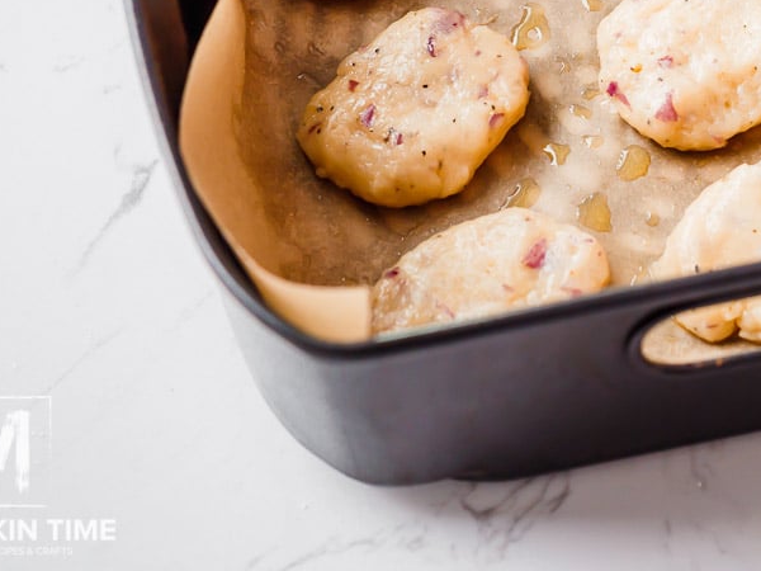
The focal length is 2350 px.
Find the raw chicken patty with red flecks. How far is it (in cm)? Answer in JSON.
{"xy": [488, 272], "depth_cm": 58.6}
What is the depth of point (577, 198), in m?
0.62
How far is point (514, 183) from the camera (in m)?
0.62
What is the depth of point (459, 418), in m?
0.53
